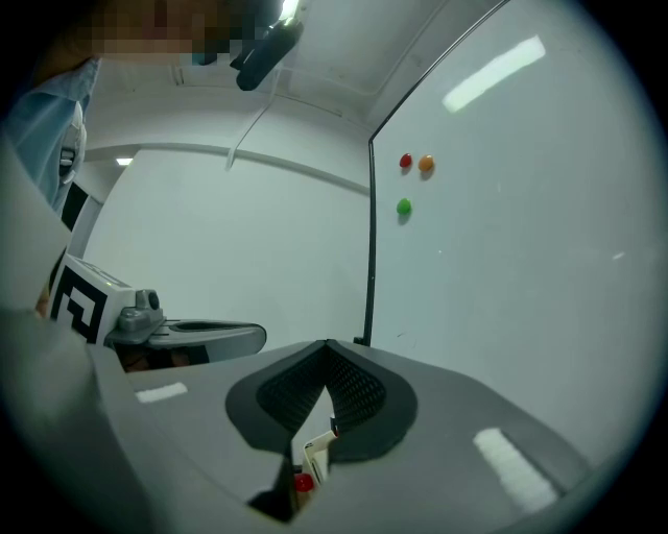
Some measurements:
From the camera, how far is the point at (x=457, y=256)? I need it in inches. About 5.9 in
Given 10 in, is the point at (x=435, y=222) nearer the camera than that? Yes
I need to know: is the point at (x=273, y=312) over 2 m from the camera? No
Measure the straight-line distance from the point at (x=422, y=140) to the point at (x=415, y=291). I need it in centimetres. About 26.5 cm
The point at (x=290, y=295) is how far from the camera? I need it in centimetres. About 83.5 cm
